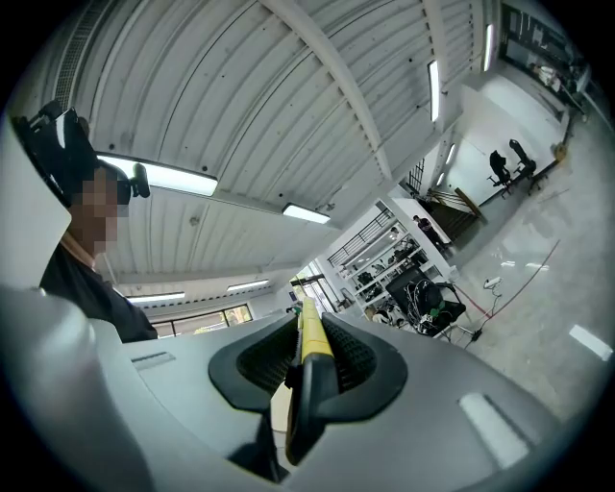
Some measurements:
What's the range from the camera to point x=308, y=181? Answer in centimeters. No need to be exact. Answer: Approximately 226 centimeters
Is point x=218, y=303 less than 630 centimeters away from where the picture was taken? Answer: Yes
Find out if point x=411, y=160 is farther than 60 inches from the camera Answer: Yes
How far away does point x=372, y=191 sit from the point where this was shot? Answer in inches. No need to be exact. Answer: Approximately 142 inches
